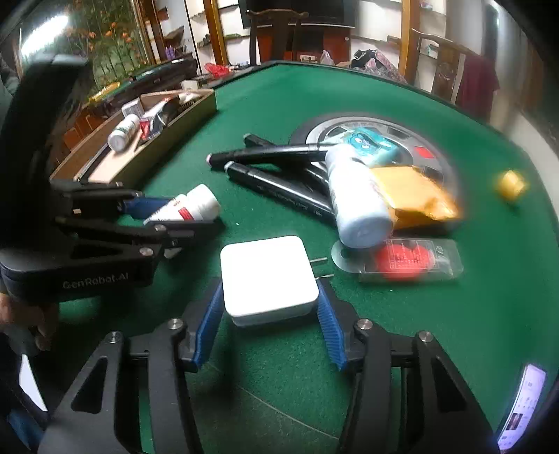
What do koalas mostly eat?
Eucalyptus leaves
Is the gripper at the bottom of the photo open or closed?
Partly open, around a white block
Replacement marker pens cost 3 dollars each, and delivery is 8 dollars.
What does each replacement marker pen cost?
Each replacement marker pen costs 3 dollars.
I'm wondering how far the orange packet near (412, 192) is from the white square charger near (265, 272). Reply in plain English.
0.126 metres
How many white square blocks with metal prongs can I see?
Just one
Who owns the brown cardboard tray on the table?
I can't tell from the photo
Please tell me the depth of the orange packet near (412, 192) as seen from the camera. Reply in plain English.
Approximately 0.137 metres.
